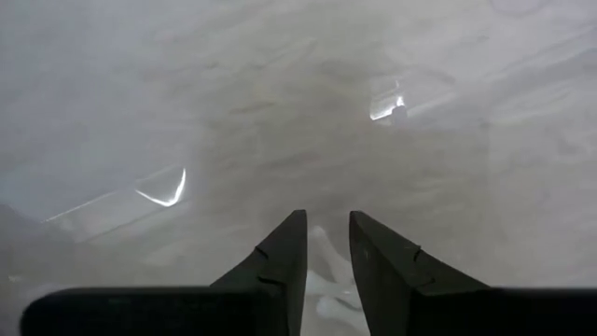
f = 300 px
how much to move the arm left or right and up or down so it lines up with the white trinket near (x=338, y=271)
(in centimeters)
right: 0.5, down: 2.3
